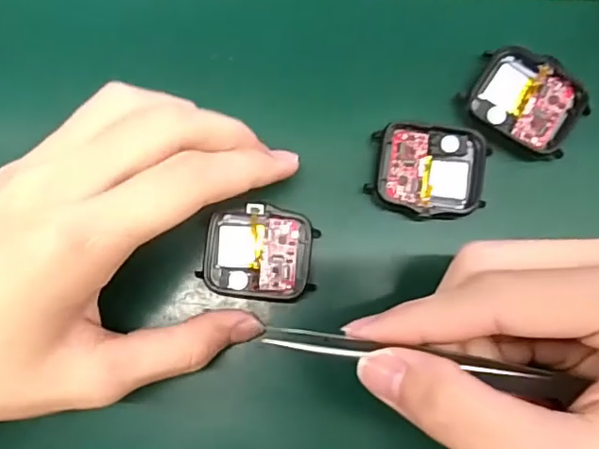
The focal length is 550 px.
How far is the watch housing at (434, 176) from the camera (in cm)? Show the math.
Endpoints: (363, 187), (482, 186)
Physical size ≈ 5.0 cm
Size in the image = √((482 − 363)² + (187 − 186)²) = 119 px
Depth = focal length × physical size / size in the image = 550 × 5.0 / 119 = 23.1 cm
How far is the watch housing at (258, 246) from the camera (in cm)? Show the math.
Endpoints: (206, 236), (319, 235)
Physical size ≈ 4.8 cm
Size in the image = √((319 − 206)² + (236 − 235)²) = 113 px
Depth = focal length × physical size / size in the image = 550 × 4.8 / 113 = 23.4 cm
